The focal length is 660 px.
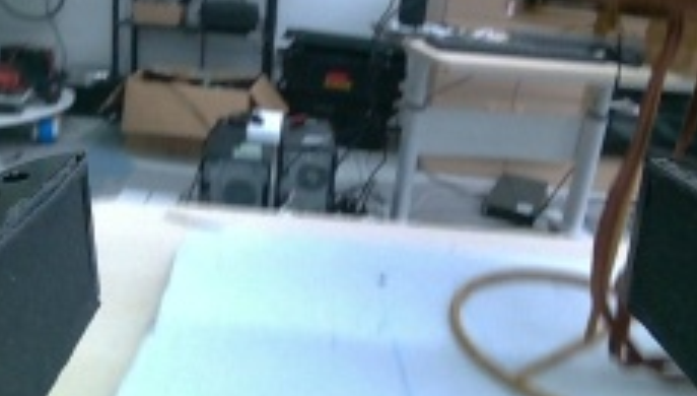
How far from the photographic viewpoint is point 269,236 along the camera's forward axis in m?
0.490

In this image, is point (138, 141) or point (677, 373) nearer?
point (677, 373)

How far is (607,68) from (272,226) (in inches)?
52.20

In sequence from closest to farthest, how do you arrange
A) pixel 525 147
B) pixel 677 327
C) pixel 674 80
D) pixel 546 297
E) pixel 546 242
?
1. pixel 677 327
2. pixel 546 297
3. pixel 546 242
4. pixel 674 80
5. pixel 525 147

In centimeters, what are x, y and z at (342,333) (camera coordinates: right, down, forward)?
(-0.5, 7.5, 37.8)

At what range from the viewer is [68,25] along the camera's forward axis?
3.179 meters

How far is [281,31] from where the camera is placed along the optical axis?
325.6 cm

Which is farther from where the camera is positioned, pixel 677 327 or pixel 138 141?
pixel 138 141

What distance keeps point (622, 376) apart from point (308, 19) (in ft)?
9.954

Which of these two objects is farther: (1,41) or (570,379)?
(1,41)

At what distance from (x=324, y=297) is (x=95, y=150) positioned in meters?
2.447

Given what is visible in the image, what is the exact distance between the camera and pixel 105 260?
443 mm

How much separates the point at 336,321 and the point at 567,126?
1.892 metres

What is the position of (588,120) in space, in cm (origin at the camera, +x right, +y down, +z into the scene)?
(73.7, -24.4, 209.3)

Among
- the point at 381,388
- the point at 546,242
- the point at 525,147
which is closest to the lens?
the point at 381,388

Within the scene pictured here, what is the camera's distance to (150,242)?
476 mm

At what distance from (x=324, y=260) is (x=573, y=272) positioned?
0.596 ft

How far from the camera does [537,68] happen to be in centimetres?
154.7

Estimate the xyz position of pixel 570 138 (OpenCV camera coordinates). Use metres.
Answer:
(0.696, -0.192, 2.143)

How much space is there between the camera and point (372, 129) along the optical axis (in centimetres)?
295.1

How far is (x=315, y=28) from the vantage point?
3.236 metres

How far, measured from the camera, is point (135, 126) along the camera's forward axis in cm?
259.5

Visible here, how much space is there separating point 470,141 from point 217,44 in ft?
5.465
